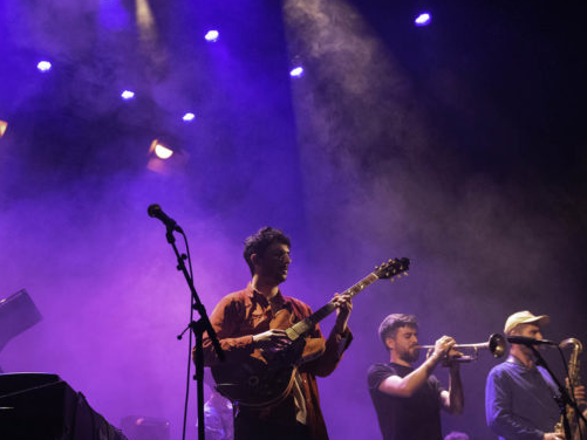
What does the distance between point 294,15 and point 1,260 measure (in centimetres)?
458

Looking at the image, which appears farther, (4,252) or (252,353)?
(4,252)

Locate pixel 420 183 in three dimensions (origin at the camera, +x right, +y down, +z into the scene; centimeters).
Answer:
(133, -38, 796)

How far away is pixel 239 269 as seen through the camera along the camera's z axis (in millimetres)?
8751

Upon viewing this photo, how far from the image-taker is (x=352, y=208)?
819 cm

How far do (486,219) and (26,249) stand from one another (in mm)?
5423

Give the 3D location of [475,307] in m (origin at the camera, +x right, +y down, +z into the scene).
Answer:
(1.82, 0.90, 7.52)

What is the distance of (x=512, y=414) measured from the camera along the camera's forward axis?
5.20 m

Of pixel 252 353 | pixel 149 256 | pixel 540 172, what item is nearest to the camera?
pixel 252 353

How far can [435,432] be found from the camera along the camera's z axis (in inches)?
187

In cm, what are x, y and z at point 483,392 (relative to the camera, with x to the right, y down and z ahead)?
(195, 179, 760)

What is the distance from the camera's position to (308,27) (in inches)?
337

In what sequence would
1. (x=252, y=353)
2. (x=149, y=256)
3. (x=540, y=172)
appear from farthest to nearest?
(x=149, y=256) → (x=540, y=172) → (x=252, y=353)

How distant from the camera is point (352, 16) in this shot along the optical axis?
28.1 ft

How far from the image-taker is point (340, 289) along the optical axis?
809 cm

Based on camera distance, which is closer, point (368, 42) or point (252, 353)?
point (252, 353)

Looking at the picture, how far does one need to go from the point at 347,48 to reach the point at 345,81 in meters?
0.38

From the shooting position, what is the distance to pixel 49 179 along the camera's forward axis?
9.03m

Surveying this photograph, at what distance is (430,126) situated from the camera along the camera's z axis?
26.6 ft

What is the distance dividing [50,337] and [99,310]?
686mm

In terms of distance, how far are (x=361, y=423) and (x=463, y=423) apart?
1.11 meters

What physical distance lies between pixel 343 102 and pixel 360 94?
0.20 m

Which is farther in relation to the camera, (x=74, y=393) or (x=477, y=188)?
(x=477, y=188)
